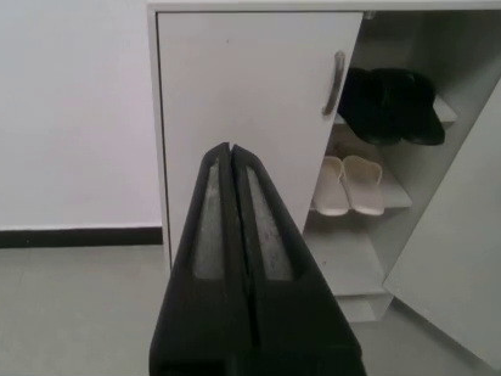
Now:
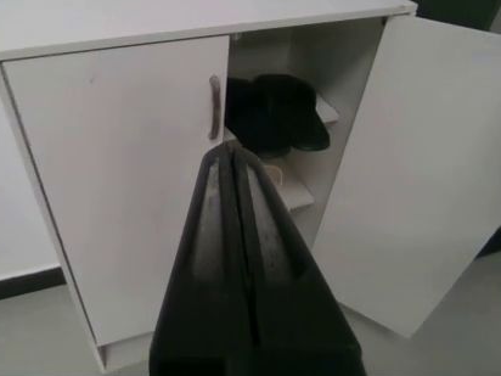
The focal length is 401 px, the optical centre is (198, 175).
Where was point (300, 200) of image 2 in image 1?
[396, 200]
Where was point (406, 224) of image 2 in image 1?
out of view
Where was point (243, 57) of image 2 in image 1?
[365, 47]
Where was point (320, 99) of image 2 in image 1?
[439, 98]
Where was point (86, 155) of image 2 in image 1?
[208, 111]
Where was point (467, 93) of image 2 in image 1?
out of view
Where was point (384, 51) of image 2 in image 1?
out of view
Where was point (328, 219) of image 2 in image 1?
[426, 223]
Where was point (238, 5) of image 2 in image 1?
out of view
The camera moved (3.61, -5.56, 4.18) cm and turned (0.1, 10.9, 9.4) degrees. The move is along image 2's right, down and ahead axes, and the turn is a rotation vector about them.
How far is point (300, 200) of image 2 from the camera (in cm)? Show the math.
In image 1: (396, 200)
Lens distortion: small
With the camera's turn undone = (396, 200) rotated by (-0.1, -10.9, -9.4) degrees = (310, 175)
Parallax in y = 175 − 200 = -25 px
Pixels from centre = 175 − 175 = 0 px
Depth = (focal length × move down − pixels from centre × move ahead) / parallax = (401 × (-5.56) − 0 × 4.18) / (-25) = (-2229.56 − 0) / (-25) = -2229.56 / (-25) = 89.2 cm
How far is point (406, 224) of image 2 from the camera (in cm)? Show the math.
In image 1: out of view, so can't triangulate
Depth ≈ 70.9 cm
